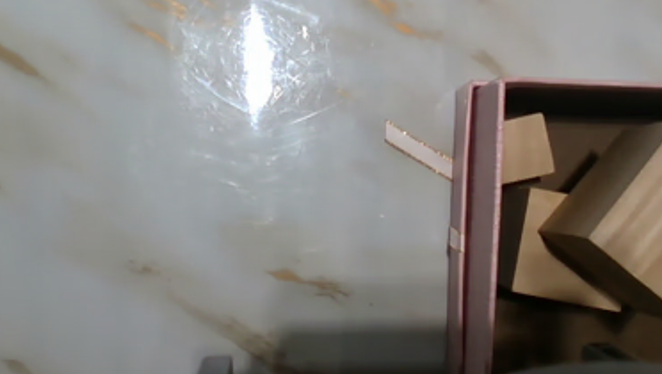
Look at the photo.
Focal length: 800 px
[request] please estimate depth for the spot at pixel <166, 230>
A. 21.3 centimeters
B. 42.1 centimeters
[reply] B
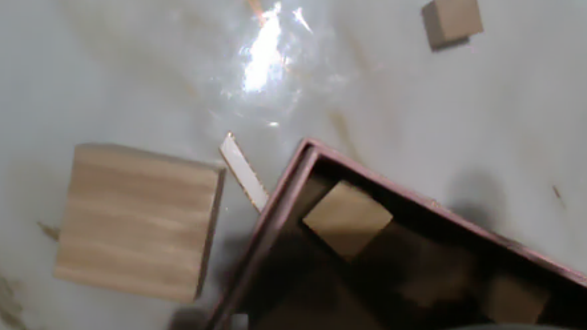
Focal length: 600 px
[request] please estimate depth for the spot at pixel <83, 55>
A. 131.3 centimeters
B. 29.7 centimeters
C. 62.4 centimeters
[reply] B
